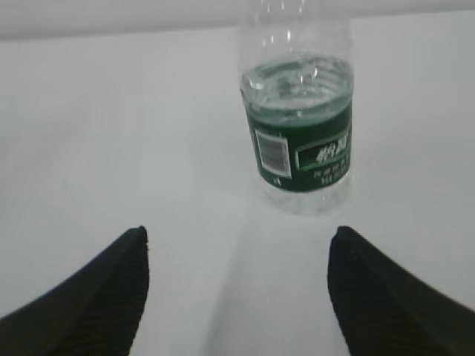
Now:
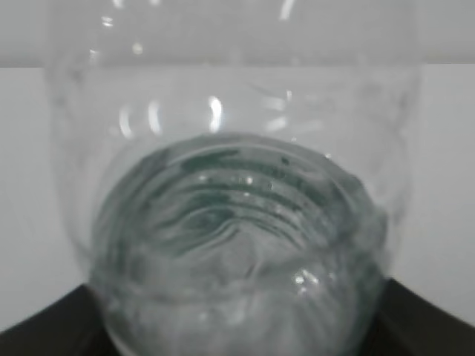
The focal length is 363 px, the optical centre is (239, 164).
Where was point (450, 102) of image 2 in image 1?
[442, 41]
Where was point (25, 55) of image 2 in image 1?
[119, 26]
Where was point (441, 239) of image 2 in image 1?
[418, 121]
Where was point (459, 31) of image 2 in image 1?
out of view
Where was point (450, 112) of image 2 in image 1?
[441, 48]
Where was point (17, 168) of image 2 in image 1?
[145, 101]
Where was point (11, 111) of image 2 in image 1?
[125, 67]
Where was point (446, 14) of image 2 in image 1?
out of view
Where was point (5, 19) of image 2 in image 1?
out of view
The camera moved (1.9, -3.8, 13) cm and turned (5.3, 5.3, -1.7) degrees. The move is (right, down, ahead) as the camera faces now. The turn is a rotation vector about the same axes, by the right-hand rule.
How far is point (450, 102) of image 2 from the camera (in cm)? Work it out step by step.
Match in image 1: (442, 41)
Lens distortion: small
Corrected for the turn = (442, 41) rotated by (-5.3, -5.3, 1.7) degrees = (398, 87)
Parallax in x = 398 − 450 = -52 px
Pixels from centre = 398 − 239 = 159 px
Depth = (focal length × move right − pixels from centre × move ahead) / parallax = (363 × 1.9 − 159 × 13) / (-52) = (689.7 − 2067) / (-52) = -1377.3 / (-52) = 26.5 cm
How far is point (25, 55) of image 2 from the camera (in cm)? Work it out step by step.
Match in image 1: (119, 26)
Lens distortion: small
Corrected for the turn = (119, 26) rotated by (-5.3, -5.3, 1.7) degrees = (89, 55)
Parallax in x = 89 − 25 = 64 px
Pixels from centre = 89 − 239 = -150 px
Depth = (focal length × move right − pixels from centre × move ahead) / parallax = (363 × 1.9 − (-150) × 13) / 64 = (689.7 − (-1950)) / 64 = 2639.7 / 64 = 41.2 cm
